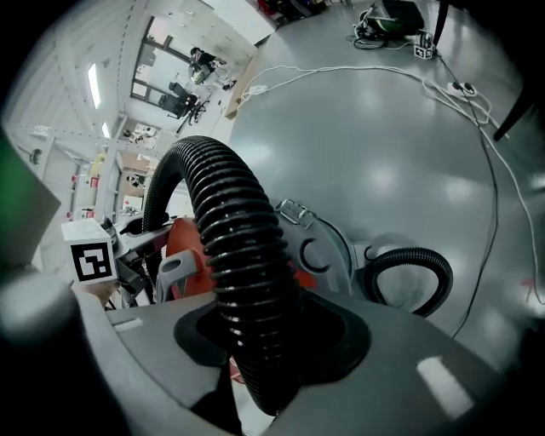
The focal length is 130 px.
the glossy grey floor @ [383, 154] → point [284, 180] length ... 41.0 cm
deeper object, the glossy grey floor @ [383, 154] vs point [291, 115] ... Point [291, 115]
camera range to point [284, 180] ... 57.2 cm
